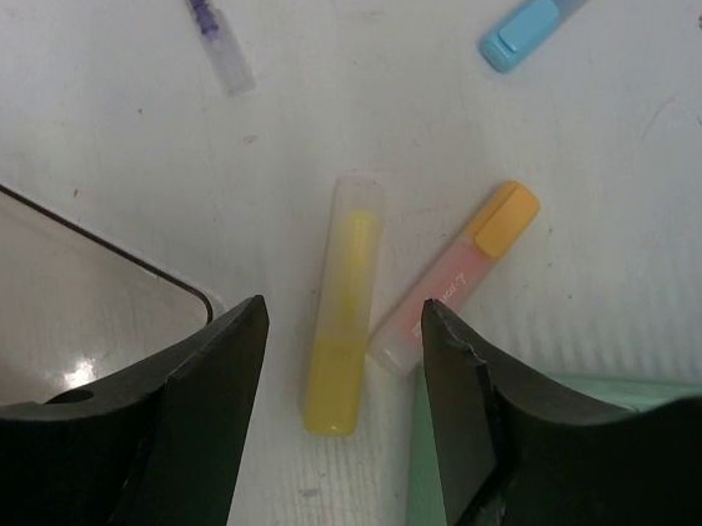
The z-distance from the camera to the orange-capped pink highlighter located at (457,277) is 234 millimetres.
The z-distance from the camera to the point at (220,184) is 232 millimetres.
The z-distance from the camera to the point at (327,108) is 246 millimetres.
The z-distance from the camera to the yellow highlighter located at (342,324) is 223 millimetres.
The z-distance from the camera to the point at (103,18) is 231 millimetres.
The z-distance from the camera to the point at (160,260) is 222 millimetres.
